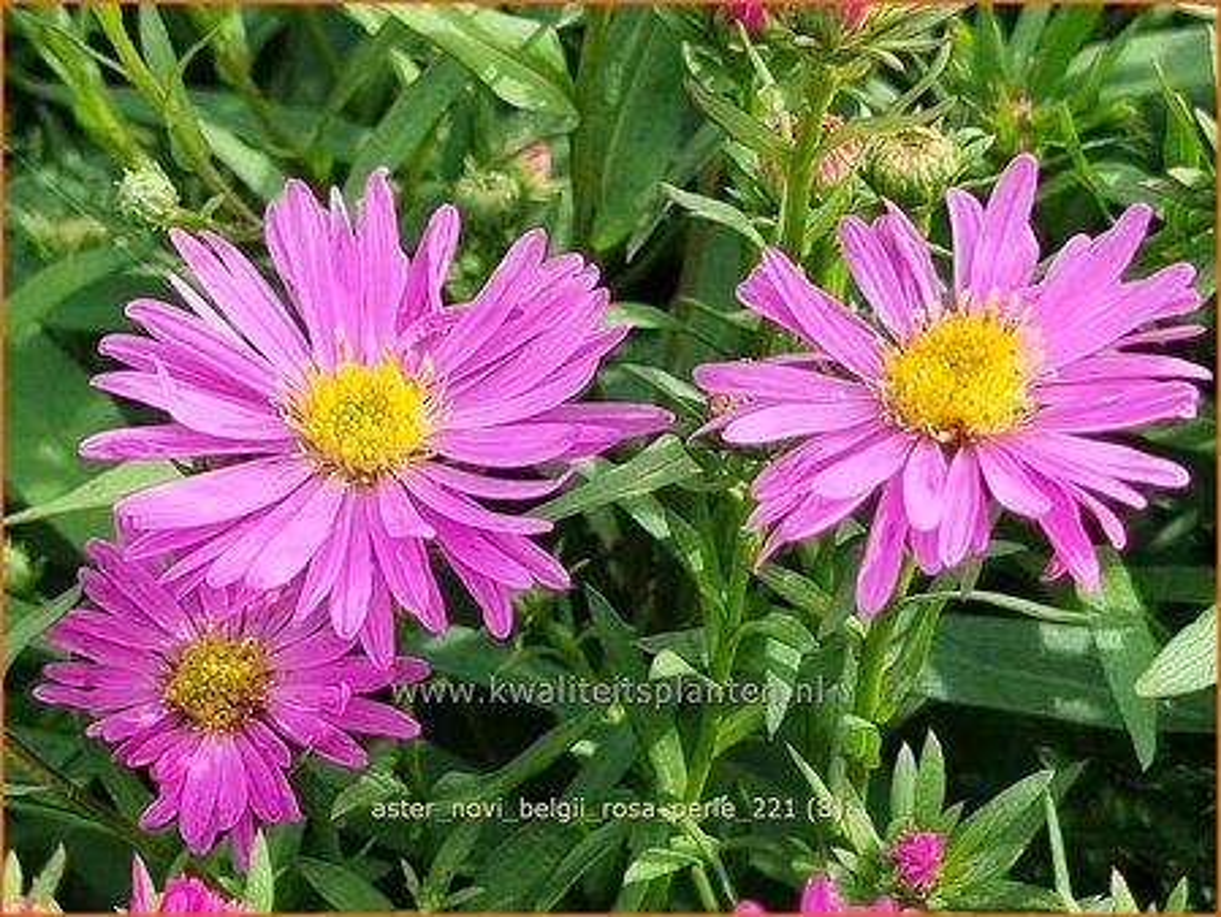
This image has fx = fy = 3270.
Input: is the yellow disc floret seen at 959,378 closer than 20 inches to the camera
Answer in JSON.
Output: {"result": true}
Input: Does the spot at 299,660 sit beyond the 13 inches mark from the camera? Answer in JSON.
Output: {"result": false}
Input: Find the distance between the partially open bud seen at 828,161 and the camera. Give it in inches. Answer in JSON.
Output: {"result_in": 8.9}
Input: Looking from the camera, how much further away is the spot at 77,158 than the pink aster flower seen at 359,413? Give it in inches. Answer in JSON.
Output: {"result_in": 3.4}
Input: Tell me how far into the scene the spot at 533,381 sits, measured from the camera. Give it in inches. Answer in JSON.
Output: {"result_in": 8.7}
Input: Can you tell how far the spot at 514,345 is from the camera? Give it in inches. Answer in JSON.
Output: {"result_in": 8.8}
